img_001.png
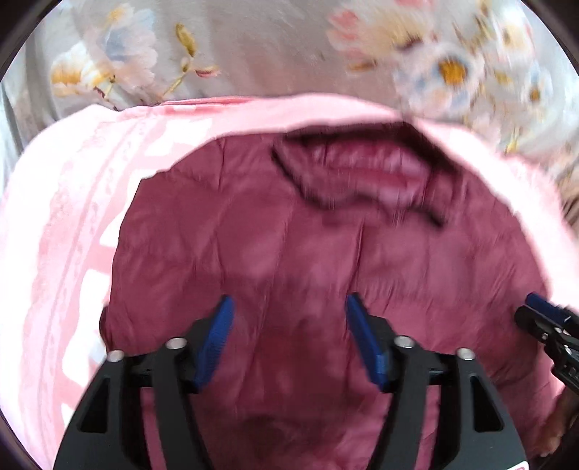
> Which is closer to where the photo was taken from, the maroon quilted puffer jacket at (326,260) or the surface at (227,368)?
The surface at (227,368) sits closer.
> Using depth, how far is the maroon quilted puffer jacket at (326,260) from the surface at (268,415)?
Around 12.3 cm.
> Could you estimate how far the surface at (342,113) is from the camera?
Somewhere near 31.2 cm.
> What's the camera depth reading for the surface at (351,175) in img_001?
About 23.5 cm.
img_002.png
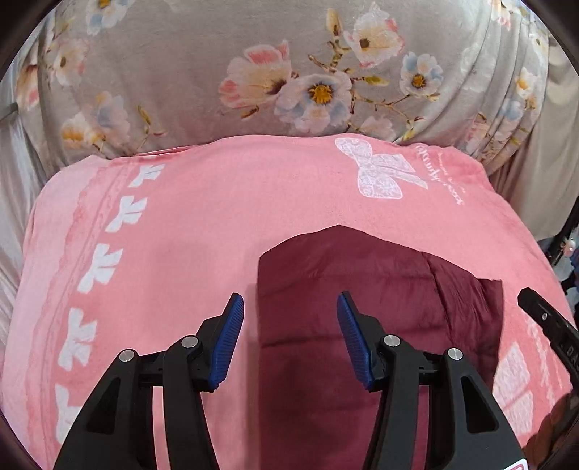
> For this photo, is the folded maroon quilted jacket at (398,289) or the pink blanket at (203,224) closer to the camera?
Should be the folded maroon quilted jacket.
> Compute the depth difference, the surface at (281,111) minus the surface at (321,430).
Around 40.9 cm, I think.
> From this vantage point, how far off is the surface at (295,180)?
45.8 cm, roughly.
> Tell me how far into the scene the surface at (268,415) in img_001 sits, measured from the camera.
It's roughly 10.8 cm from the lens.
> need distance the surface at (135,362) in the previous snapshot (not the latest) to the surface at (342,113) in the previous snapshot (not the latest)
It's about 38.6 cm.
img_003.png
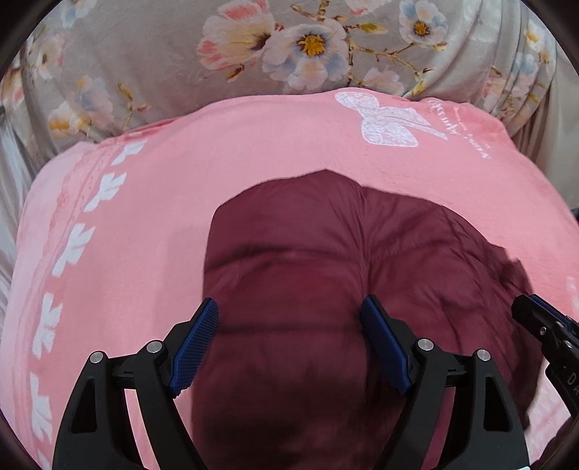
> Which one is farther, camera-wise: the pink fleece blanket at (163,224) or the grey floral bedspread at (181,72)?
The grey floral bedspread is the more distant one.
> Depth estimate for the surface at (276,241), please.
13.9 cm or so.
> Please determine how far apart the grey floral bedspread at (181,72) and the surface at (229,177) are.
34.7 cm
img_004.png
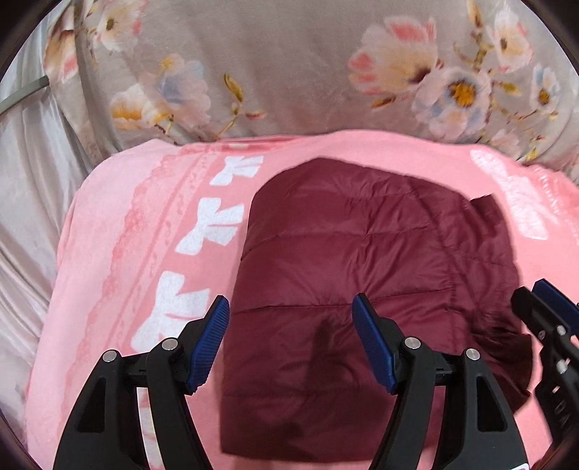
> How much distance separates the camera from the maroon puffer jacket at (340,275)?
Roughly 16.1 cm from the viewpoint.
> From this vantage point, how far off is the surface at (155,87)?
About 32.2 cm.
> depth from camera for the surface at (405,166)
About 33.9 cm.
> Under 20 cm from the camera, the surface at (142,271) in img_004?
no
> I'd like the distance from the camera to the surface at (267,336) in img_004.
I'd estimate 14.3 cm.
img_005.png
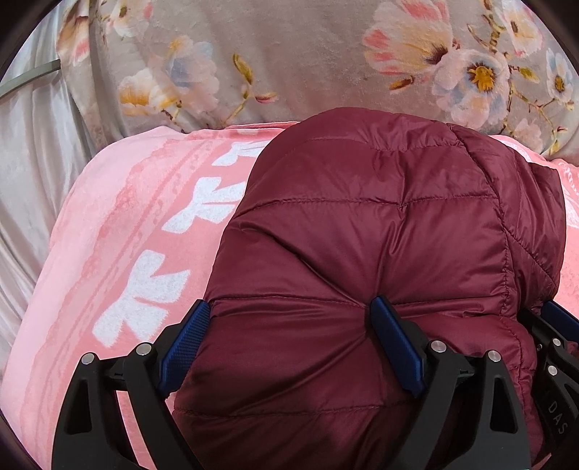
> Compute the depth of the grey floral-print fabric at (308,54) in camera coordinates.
Close to 27.9 cm.
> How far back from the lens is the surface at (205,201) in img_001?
That's 20.3 cm.
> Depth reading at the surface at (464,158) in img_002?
It's 57.1 cm away.
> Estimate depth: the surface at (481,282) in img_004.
It's about 13.5 cm away.
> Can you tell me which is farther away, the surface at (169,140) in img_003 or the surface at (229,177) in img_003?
The more distant is the surface at (169,140) in img_003.
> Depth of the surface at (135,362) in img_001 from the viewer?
Depth: 6.2 cm.
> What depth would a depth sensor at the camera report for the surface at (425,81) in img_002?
Approximately 43.6 cm.
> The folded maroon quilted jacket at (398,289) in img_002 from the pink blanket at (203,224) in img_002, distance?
Straight line: 33.8 cm.
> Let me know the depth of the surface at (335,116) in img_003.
39.3 cm, roughly.
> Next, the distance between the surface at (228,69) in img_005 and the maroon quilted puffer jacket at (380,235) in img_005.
I get 41.4 cm.
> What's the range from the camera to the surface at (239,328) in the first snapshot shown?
Looks like 14.2 cm.
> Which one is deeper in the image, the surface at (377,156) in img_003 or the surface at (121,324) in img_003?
Probably the surface at (377,156) in img_003.
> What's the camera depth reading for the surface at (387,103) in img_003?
Approximately 45.1 cm.
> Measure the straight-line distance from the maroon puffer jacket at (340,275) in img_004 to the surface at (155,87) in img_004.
It's about 50.6 cm.
